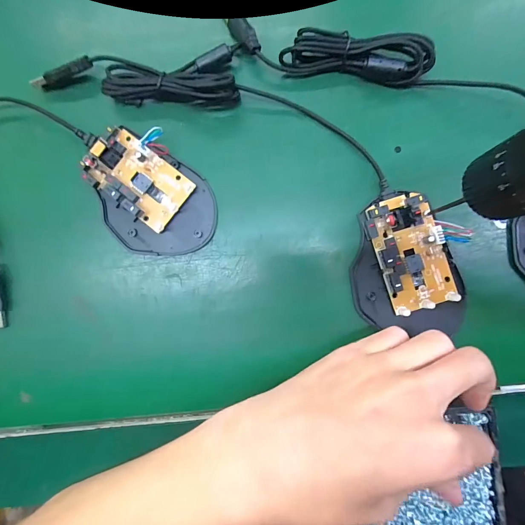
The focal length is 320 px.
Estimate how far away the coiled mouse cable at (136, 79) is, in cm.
23.2
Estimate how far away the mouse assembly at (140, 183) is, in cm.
22.9
